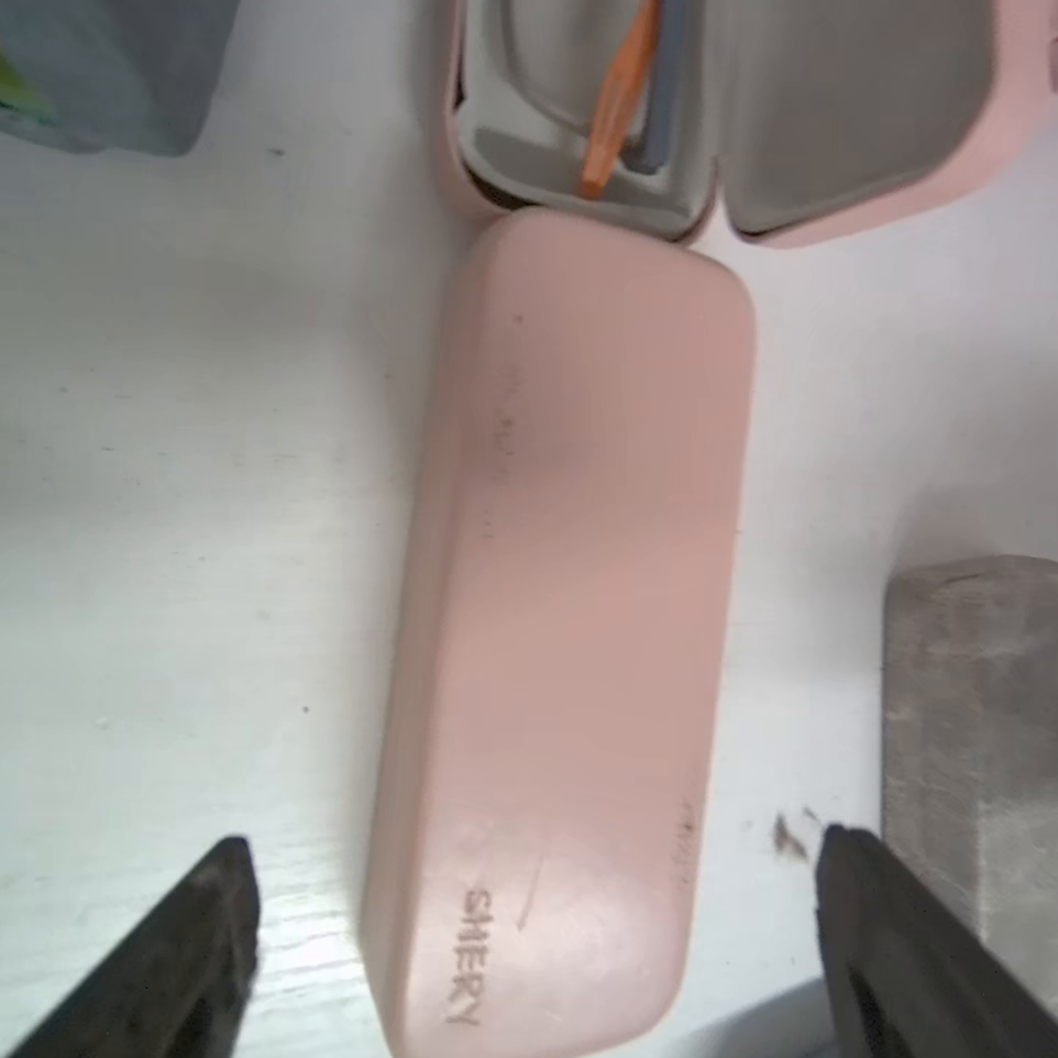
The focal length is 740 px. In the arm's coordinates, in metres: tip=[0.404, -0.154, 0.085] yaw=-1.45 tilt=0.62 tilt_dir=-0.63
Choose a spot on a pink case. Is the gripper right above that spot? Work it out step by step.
Pink case: at (569, 646)
Spot straight below the gripper: (440, 726)
Error right in the image ≈ 0.027 m
Error up in the image ≈ 0.011 m
Image right, in the arm's axes = (cos(yaw), sin(yaw)) = (cos(-1.45), sin(-1.45)) = (0.121, -0.993)
Image up, in the arm's axes = (-sin(yaw), cos(yaw)) = (0.993, 0.121)
Move = error right × image right + error up × image up = 0.027 × (0.121, -0.993) + 0.011 × (0.993, 0.121) = (0.014, -0.025) m
Target = tip + move = (0.404, -0.154) + (0.014, -0.025) = (0.418, -0.179) m
Distance to move = √(0.014² + (-0.025)²) = 0.029 m
Lined up (within 0.02 m)? 0.029 ≥ 0.02, so no
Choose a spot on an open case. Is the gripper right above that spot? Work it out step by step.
Open case: at (853, 6)
Spot straight below the gripper: (440, 726)
Error right in the image ≈ 0.082 m
Error up in the image ≈ 0.134 m
Image right, in the arm's axes = (cos(yaw), sin(yaw)) = (cos(-1.45), sin(-1.45)) = (0.121, -0.993)
Image up, in the arm's axes = (-sin(yaw), cos(yaw)) = (0.993, 0.121)
Move = error right × image right + error up × image up = 0.082 × (0.121, -0.993) + 0.134 × (0.993, 0.121) = (0.143, -0.065) m
Target = tip + move = (0.404, -0.154) + (0.143, -0.065) = (0.547, -0.219) m
Distance to move = √(0.143² + (-0.065)²) = 0.157 m
Lined up (within 0.02 m)? 0.157 ≥ 0.02, so no
